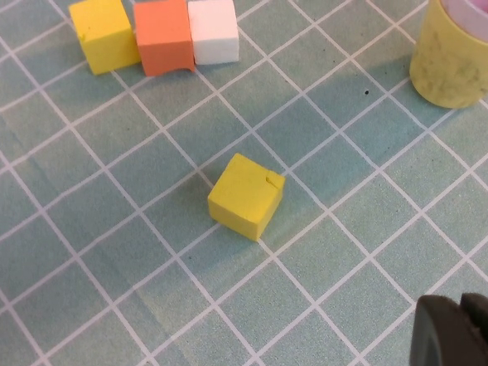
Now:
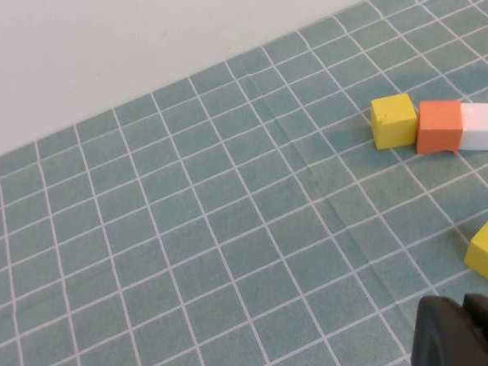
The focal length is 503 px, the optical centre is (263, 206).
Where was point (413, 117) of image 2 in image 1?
[127, 27]
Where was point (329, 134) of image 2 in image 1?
[26, 59]
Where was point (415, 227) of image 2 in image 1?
[151, 180]
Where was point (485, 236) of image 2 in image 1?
[223, 188]
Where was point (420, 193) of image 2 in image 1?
[154, 131]
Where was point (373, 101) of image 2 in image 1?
[71, 8]
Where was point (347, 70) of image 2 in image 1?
out of view
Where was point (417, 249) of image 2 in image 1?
[155, 209]
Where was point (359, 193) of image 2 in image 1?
[75, 142]
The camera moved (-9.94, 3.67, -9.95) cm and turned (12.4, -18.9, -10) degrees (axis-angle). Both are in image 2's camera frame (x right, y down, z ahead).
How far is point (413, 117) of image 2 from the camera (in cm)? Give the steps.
Same point in image 1: (127, 27)
Lens distortion: small
Without the rotation = (127, 27) rotated by (-12.4, 18.9, 10) degrees = (320, 141)
Parallax in x = 320 - 413 = -93 px
Pixels from centre = 320 - 263 = 57 px
Depth = (focal length · move right - pixels from centre · move ahead) / parallax = (503 · (-9.94) - 57 · (-9.95)) / (-93) = (-4999.82 - (-567.15)) / (-93) = -4432.67 / (-93) = 47.7 cm
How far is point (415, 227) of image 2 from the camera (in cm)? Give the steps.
Same point in image 1: (151, 180)
Lens distortion: small
Without the rotation = (151, 180) rotated by (-12.4, 18.9, 10) degrees = (315, 285)
Parallax in x = 315 - 415 = -100 px
Pixels from centre = 315 - 263 = 52 px
Depth = (focal length · move right - pixels from centre · move ahead) / parallax = (503 · (-9.94) - 52 · (-9.95)) / (-100) = (-4999.82 - (-517.4)) / (-100) = -4482.42 / (-100) = 44.8 cm
